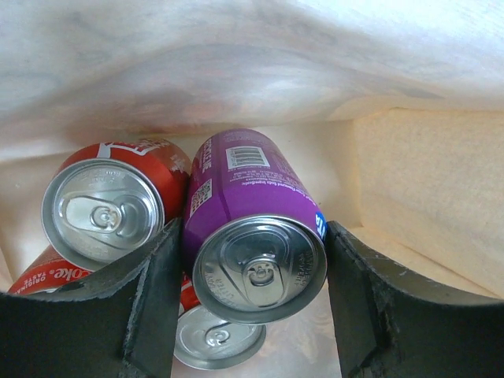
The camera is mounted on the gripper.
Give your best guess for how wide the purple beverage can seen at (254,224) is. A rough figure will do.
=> approximately 57 millimeters
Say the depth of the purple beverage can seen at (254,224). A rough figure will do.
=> approximately 113 millimeters
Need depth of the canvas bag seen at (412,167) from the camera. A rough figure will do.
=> approximately 191 millimeters
